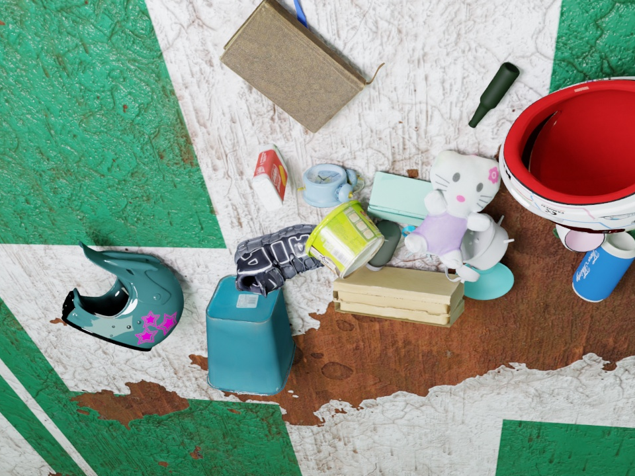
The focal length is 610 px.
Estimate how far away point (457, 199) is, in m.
1.065
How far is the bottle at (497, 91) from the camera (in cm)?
100.7
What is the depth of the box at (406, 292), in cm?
126.0
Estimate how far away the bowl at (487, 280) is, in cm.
128.3
